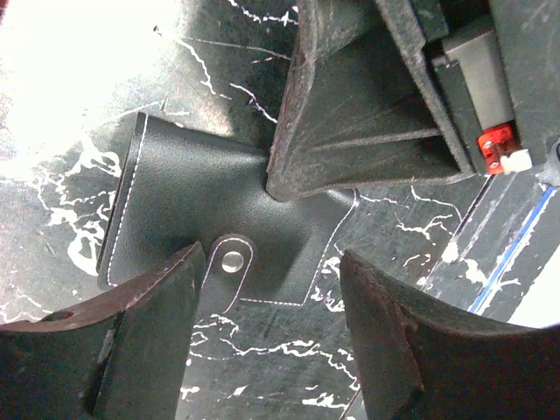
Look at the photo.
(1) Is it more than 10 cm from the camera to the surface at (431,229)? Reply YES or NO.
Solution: YES.
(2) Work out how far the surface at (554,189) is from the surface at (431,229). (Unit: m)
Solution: Roughly 0.122 m.
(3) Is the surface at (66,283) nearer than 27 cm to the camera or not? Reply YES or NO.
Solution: YES.
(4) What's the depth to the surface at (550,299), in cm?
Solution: Roughly 32.0 cm.
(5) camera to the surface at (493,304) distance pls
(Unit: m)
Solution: Roughly 0.285 m.
